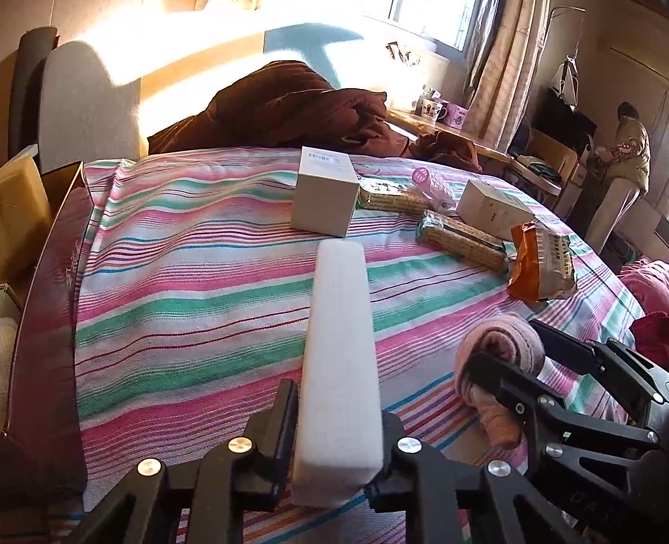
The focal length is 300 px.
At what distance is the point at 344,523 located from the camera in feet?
0.284

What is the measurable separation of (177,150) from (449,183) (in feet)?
1.572

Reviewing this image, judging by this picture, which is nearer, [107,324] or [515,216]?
[107,324]

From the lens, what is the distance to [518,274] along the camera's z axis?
0.847 ft

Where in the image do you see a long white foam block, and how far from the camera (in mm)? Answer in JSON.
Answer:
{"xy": [340, 338], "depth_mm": 93}

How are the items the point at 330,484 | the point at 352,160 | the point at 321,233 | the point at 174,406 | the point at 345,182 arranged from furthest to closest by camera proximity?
the point at 352,160
the point at 321,233
the point at 345,182
the point at 174,406
the point at 330,484

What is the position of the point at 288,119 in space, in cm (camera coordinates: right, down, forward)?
(-6.7, -23.0, 40.7)

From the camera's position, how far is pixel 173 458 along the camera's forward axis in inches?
3.60

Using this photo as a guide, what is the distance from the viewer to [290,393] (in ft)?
0.307

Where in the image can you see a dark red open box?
(51,279)

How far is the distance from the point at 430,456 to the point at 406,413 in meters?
0.070

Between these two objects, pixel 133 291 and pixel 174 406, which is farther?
pixel 133 291

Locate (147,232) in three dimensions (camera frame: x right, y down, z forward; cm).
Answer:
(-14.7, -3.5, 20.4)

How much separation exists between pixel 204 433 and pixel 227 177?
0.944ft

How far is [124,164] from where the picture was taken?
1.081ft

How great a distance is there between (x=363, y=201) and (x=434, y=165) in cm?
34.3

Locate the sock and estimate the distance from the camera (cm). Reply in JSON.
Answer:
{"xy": [501, 352], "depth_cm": 12.8}

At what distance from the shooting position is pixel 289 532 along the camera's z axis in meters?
0.080

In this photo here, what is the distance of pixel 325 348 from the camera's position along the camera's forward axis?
89 mm

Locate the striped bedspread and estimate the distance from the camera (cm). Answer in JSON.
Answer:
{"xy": [193, 269], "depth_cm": 18.1}

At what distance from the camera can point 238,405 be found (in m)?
0.120
